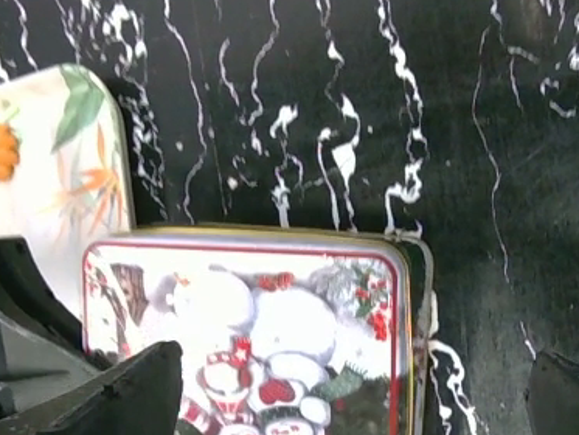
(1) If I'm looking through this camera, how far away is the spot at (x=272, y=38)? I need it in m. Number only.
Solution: 0.38
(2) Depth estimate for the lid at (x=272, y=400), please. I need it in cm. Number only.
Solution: 30
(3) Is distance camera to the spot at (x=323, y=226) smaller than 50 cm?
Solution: Yep
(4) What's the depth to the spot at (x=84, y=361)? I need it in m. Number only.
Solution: 0.32
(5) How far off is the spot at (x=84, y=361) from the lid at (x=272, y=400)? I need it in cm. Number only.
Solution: 10
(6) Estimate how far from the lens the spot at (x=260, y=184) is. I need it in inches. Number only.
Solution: 15
